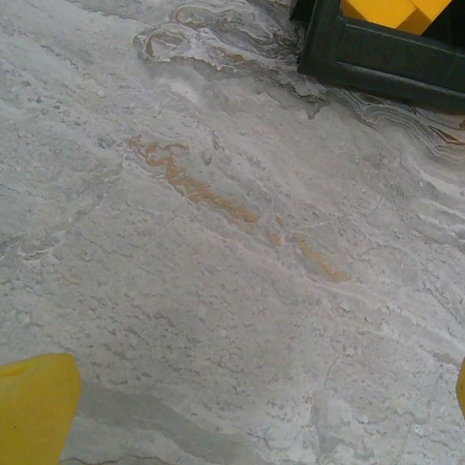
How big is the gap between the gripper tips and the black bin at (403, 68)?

roughly 16.3 cm

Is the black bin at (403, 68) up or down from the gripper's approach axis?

up

